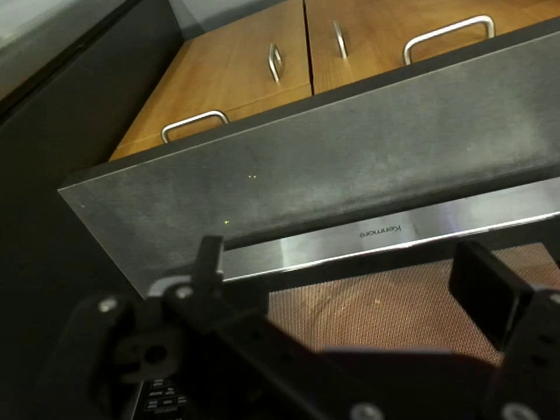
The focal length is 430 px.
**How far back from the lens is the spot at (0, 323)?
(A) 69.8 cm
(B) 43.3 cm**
B

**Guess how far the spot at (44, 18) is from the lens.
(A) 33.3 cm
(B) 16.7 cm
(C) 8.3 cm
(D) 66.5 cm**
D

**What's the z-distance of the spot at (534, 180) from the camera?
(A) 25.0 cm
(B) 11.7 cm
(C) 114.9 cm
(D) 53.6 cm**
D

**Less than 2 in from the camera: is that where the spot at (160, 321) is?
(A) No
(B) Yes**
A

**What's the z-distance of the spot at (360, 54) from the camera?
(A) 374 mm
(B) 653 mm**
B

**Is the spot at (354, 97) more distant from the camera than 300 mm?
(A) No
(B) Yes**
B

